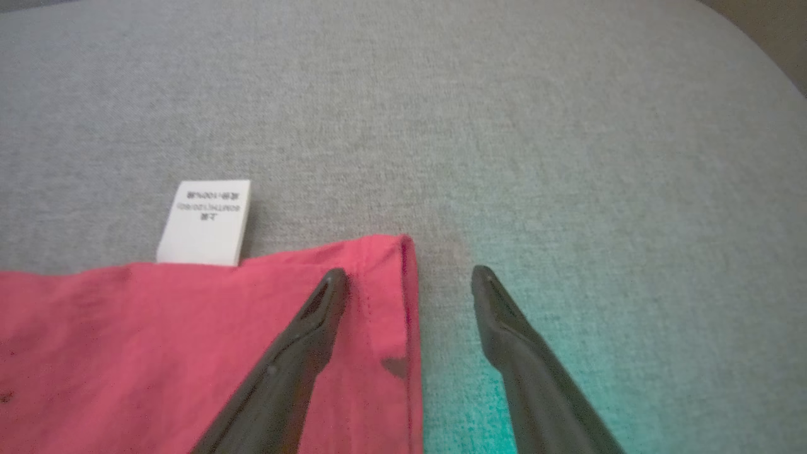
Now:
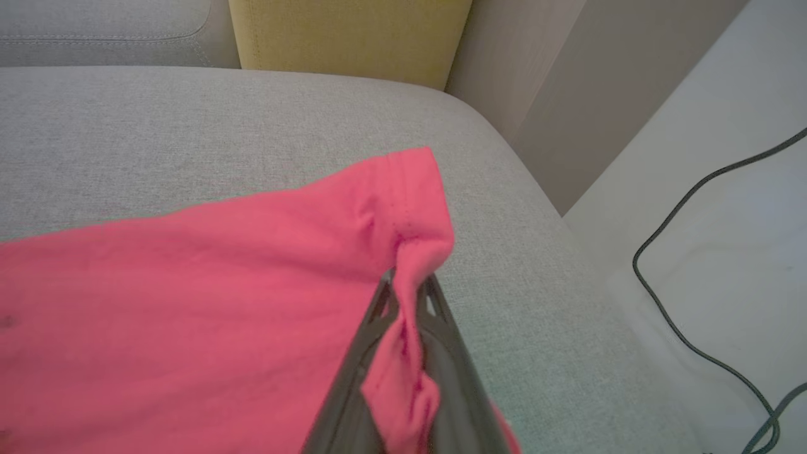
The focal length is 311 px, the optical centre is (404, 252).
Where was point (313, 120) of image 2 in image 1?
[524, 51]
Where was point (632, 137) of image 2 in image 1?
out of view
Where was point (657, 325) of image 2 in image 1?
out of view
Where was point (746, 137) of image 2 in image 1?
out of view
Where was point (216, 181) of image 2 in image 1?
[411, 170]
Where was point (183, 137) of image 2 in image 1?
[350, 91]
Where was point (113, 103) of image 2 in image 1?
[247, 36]
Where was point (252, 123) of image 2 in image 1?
[440, 60]
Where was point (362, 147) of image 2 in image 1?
[612, 98]
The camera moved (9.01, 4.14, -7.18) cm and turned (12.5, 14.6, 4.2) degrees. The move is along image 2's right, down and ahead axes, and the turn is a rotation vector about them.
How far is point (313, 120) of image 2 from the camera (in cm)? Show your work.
Match in image 1: (524, 51)
Lens distortion: small
Corrected for the turn = (524, 51) rotated by (-12.5, -14.6, -4.2) degrees = (422, 140)
Parallax in x = 422 − 313 = 109 px
Pixels from centre = 422 − 404 = 18 px
Depth = (focal length × move right − pixels from centre × move ahead) ÷ parallax = (311 × 9.01 − 18 × (-7.18)) ÷ 109 = (2802.11 − (-129.24)) ÷ 109 = 2931.35 ÷ 109 = 26.9 cm
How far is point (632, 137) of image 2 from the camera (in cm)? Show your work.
Match in image 1: out of view, so can't triangulate
Depth ≈ 50.2 cm
